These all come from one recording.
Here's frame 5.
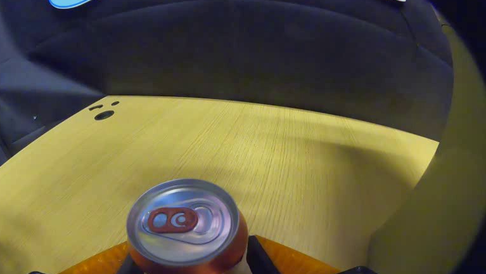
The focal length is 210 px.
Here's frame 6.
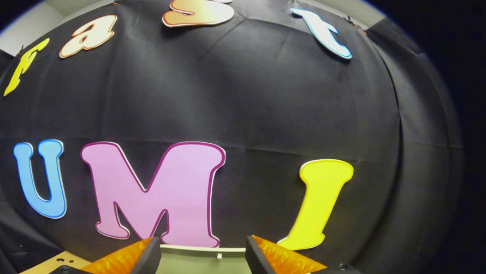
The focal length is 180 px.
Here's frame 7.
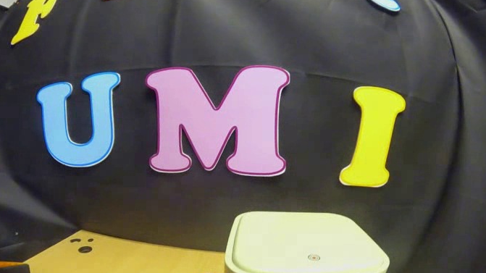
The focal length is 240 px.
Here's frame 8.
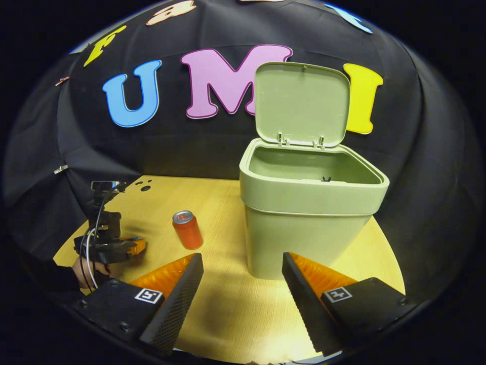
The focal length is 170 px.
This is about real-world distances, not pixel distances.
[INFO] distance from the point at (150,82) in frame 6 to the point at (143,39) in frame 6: 6.2 inches
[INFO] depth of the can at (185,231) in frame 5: 3.3 inches
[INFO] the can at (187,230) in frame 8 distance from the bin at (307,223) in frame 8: 10.7 inches
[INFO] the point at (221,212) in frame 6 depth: 13.2 inches
